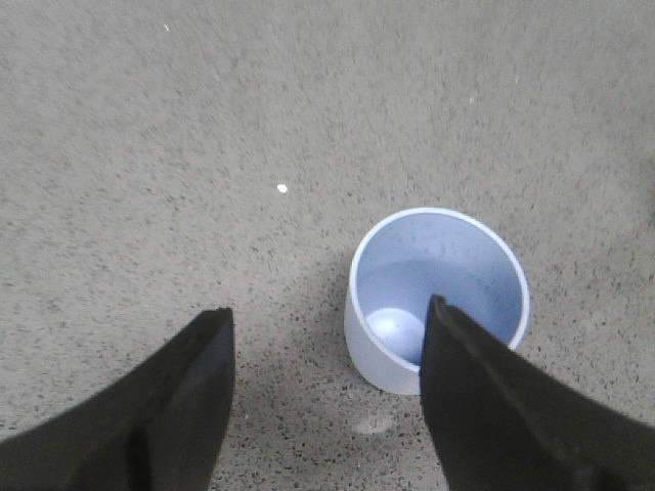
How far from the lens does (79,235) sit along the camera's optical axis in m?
0.33

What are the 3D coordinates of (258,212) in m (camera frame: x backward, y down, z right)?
(-0.348, -0.007, -0.049)

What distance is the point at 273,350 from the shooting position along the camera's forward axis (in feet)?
0.99

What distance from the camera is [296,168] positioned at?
1.207 ft

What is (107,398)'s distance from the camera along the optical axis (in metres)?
0.08

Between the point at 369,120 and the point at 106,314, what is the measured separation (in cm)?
23.4

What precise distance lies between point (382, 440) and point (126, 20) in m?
0.38

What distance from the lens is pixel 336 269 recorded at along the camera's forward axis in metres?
0.33

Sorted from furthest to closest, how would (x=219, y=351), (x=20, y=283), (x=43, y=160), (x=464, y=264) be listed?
(x=43, y=160) → (x=20, y=283) → (x=464, y=264) → (x=219, y=351)

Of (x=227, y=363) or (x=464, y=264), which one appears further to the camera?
(x=464, y=264)

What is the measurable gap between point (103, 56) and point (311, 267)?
0.24 metres

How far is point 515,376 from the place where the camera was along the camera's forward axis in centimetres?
8.3

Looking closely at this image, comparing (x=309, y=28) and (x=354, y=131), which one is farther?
(x=309, y=28)

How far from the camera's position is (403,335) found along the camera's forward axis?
312mm

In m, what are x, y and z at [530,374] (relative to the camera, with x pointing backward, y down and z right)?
(-0.083, 0.025, 0.033)

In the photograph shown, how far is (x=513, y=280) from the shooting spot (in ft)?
0.73

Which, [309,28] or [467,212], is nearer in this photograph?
[467,212]

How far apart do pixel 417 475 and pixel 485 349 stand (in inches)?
8.61

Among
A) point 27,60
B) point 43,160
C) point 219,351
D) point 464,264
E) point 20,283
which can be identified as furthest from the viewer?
point 27,60

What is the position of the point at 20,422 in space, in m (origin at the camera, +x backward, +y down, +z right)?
(-0.273, 0.108, -0.166)

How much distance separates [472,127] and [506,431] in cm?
35.2

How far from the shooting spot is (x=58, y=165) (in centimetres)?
35.2

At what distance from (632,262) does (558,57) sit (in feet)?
0.66
